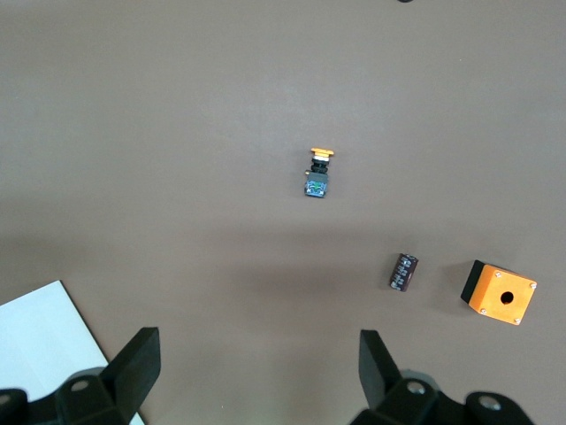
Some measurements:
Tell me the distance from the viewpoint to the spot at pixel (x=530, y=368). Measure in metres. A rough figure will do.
0.63
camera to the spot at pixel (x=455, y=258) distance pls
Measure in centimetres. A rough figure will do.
61
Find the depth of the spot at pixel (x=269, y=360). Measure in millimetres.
649
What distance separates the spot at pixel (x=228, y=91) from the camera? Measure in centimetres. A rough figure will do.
58
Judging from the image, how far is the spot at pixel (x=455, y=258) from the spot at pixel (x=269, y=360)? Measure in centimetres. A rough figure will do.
39
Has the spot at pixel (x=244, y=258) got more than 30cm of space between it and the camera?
yes
